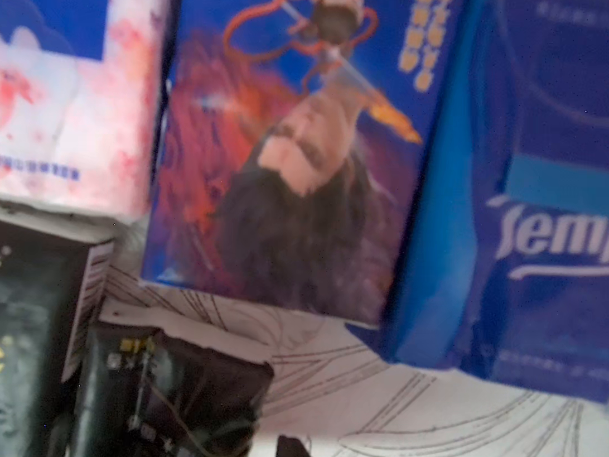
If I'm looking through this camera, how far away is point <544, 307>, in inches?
It's about 3.5 inches away.
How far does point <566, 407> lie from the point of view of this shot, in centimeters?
About 13.0 centimeters from the camera.
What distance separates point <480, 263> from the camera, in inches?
Maybe 3.3 inches.
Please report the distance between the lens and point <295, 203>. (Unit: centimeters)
About 7.4 centimeters from the camera.
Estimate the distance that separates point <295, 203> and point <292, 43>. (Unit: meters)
Somewhere around 0.026 meters.
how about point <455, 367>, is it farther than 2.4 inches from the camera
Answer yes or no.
yes
